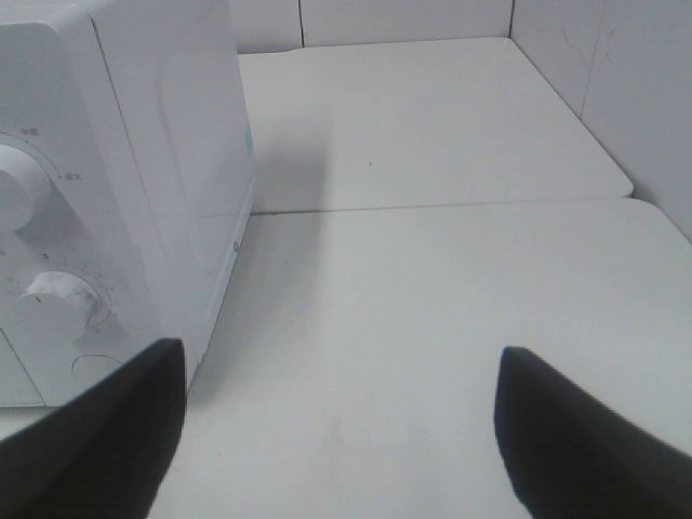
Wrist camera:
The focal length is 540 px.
Relative to where the hand is now, is the knob at pixel x=25, y=184 left or right? -> Left.
What's the along-axis gap between the gripper tips and the knob at pixel x=25, y=184? Roughly is fine. -> 5 inches.
